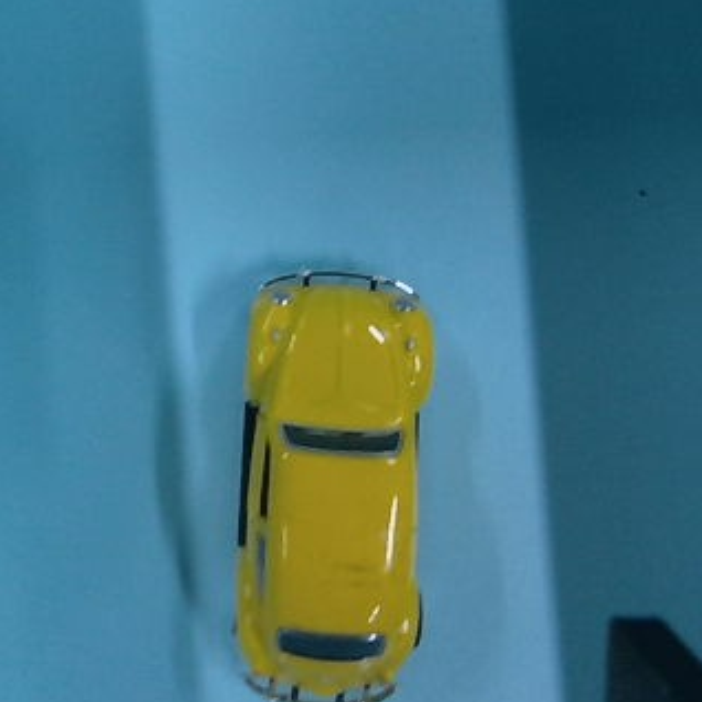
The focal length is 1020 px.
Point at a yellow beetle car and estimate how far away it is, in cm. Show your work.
Pixel: (336, 341)
Opposite edges: (241, 486), (415, 493)
Apparent size = √((415 - 241)² + (493 - 486)²) = 174 px
Physical size ≈ 4.3 cm
Distance from the camera = focal length · physical size / apparent size = 1020 · 4.3 / 174 = 25.2 cm
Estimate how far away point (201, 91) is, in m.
0.281
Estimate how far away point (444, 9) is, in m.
0.279
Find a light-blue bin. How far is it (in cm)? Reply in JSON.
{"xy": [115, 34], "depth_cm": 28.2}
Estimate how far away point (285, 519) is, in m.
0.247
